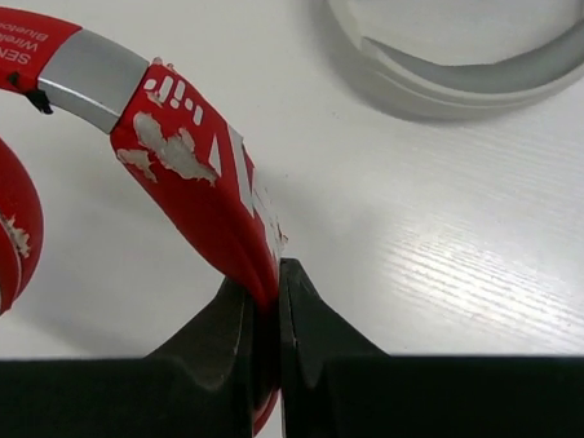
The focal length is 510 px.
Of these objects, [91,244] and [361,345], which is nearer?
[361,345]

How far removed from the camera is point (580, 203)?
12.32 inches

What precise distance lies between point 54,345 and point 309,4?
0.966 feet

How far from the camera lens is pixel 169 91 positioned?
92mm

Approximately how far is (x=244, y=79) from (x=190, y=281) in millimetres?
142

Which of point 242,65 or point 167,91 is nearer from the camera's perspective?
point 167,91

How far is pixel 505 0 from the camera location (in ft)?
1.06

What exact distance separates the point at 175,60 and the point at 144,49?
25mm

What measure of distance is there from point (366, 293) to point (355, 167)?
0.267 ft

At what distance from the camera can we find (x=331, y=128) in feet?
1.10

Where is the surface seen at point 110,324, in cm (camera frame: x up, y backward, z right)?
(-7.2, -34.8, -12.5)

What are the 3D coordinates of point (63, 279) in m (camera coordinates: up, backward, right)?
(-0.043, -0.354, -0.160)

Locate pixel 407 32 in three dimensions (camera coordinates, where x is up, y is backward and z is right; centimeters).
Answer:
(12.3, -33.1, 7.6)

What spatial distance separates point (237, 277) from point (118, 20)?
0.31 meters

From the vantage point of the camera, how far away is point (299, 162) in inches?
13.24

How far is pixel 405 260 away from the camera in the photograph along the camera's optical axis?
0.33 m

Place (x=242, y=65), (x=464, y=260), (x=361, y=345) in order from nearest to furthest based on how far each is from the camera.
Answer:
1. (x=361, y=345)
2. (x=464, y=260)
3. (x=242, y=65)

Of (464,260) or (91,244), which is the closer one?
(464,260)

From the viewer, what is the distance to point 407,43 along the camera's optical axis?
330 mm

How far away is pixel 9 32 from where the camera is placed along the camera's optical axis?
84 mm

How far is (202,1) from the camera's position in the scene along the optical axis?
350 mm

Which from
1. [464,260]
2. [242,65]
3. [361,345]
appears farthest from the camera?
[242,65]

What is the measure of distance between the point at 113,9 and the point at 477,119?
0.873ft
